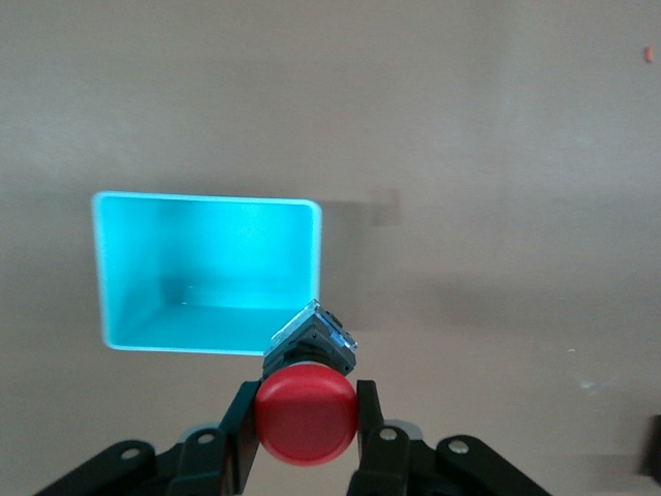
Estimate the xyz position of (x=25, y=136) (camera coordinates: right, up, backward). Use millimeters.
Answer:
(-247, 92, -317)

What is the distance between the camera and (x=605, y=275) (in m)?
0.346

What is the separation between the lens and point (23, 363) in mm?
362

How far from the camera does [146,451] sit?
0.359 ft

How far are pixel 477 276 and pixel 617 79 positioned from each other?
0.615 feet

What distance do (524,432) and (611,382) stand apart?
0.304 ft

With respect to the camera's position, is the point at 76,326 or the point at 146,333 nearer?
the point at 146,333

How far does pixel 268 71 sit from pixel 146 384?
295mm

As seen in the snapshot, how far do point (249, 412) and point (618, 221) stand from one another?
1.127 feet

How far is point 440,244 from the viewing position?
33.9 cm

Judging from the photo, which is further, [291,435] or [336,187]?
[336,187]

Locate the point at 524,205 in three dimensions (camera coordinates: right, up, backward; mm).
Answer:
(159, 39, -332)

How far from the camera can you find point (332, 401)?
0.148 metres

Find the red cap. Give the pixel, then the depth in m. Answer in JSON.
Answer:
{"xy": [308, 415], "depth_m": 0.149}

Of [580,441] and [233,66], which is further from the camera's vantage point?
[580,441]

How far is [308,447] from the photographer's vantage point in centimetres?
15.1

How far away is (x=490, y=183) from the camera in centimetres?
32.8

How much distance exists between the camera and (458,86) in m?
0.311

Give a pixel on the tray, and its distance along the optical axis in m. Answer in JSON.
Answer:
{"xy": [207, 270], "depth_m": 0.346}
